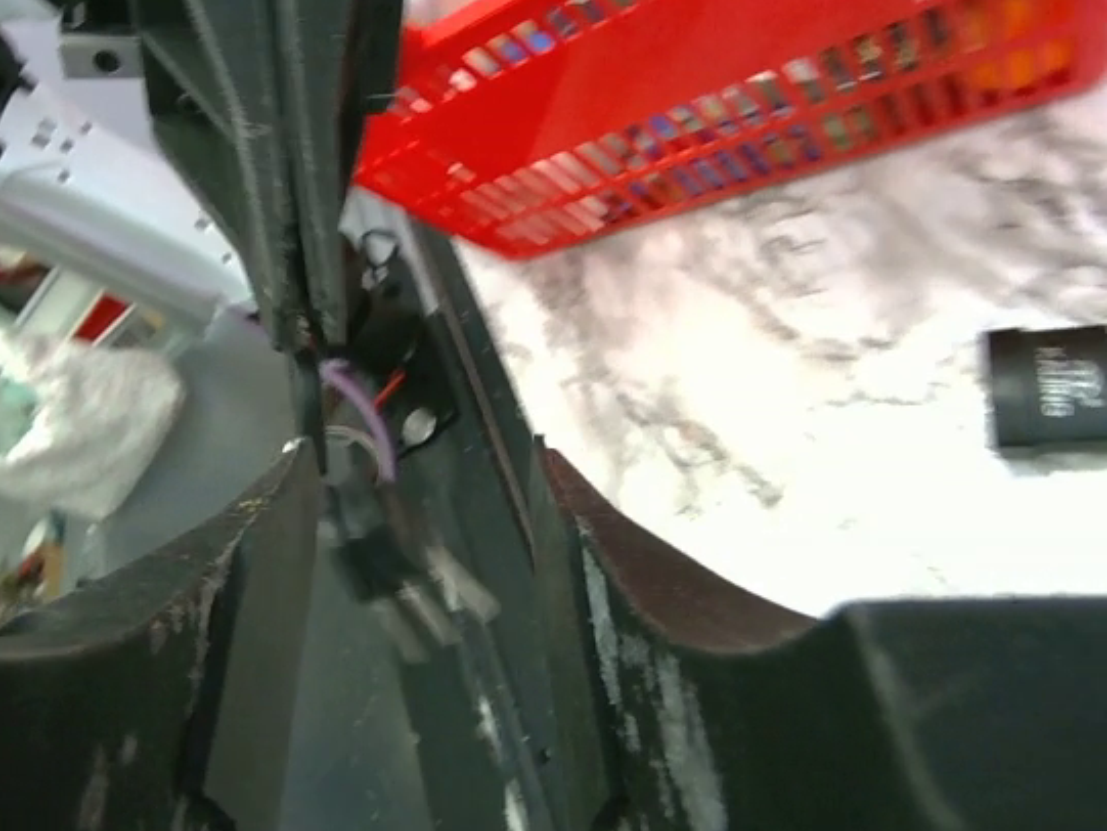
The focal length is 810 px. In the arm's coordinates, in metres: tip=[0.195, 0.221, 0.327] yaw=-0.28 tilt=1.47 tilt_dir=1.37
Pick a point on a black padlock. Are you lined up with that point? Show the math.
Black padlock: pixel (1044, 387)
Going straight down, the gripper lands at: (890, 687)
Error right in the picture ≈ 0.100 m
Error up in the picture ≈ 0.105 m
Picture right, in the arm's axes = (cos(yaw), sin(yaw)) = (cos(-0.28), sin(-0.28)) = (0.961, -0.276)
Picture up, in the arm's axes = (-sin(yaw), cos(yaw)) = (0.276, 0.961)
Move = error right × picture right + error up × picture up = 0.100 × (0.961, -0.276) + 0.105 × (0.276, 0.961) = (0.125, 0.073) m
Goal = tip + move = (0.195, 0.221) + (0.125, 0.073) = (0.320, 0.294) m
Distance to move = √(0.125² + 0.073²) = 0.145 m
Lined up (within 0.02 m)? 0.145 ≥ 0.02, so no
